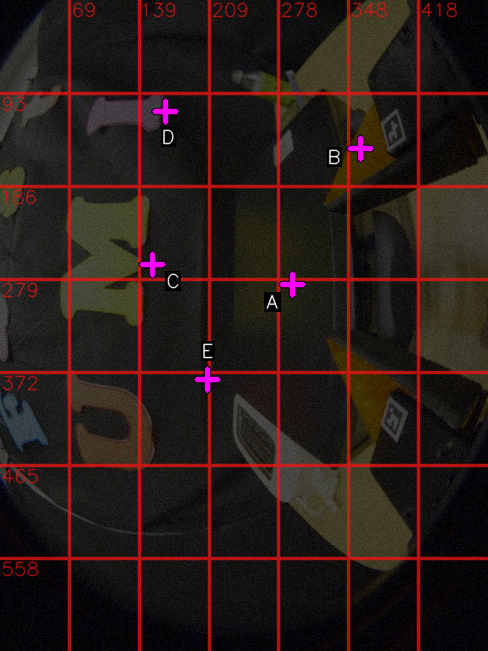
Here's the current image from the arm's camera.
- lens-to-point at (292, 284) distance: 225 millimetres
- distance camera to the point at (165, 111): 515 millimetres
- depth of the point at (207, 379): 663 millimetres
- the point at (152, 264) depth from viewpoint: 599 millimetres
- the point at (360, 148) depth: 82 millimetres
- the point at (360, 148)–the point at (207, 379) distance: 650 millimetres
